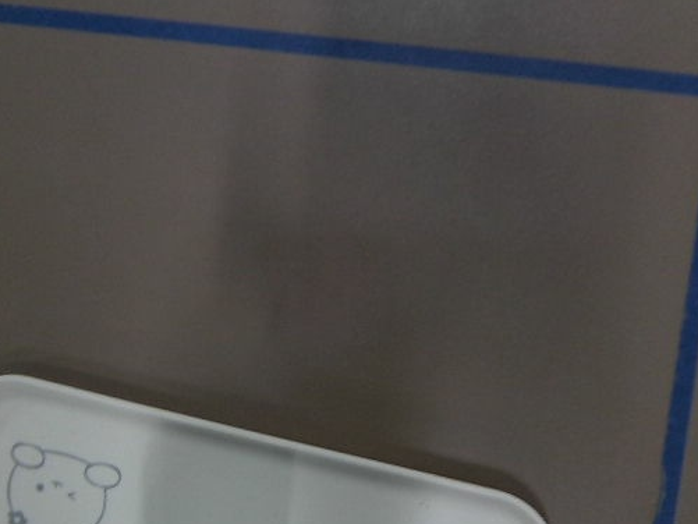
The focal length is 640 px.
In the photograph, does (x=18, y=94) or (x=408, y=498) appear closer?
(x=408, y=498)

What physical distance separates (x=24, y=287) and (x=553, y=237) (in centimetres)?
27.2

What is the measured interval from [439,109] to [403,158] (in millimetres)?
30

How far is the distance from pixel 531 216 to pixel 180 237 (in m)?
0.177

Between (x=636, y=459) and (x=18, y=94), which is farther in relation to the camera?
(x=18, y=94)

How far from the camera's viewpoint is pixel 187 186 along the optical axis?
33.0cm

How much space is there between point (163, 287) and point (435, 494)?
0.171 meters

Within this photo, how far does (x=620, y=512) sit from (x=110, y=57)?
34.3cm

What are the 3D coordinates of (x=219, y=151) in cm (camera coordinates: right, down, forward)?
(-6.7, -5.7, 33.0)

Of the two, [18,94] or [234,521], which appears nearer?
[234,521]

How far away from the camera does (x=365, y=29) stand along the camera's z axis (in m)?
0.328

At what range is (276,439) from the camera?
31.1cm

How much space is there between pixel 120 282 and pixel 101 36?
5.07 inches

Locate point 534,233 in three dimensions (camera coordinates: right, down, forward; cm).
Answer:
(9.1, -1.4, 31.9)

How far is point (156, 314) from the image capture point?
32.8cm

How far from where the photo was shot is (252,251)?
0.327 meters

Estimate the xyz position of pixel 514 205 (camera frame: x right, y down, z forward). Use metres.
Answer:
(0.081, -0.028, 0.320)

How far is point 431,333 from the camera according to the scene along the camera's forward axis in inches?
12.59

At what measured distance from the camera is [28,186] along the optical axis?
33.5 centimetres

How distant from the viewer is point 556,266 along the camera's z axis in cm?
31.8

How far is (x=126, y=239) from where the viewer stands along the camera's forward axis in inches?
13.01
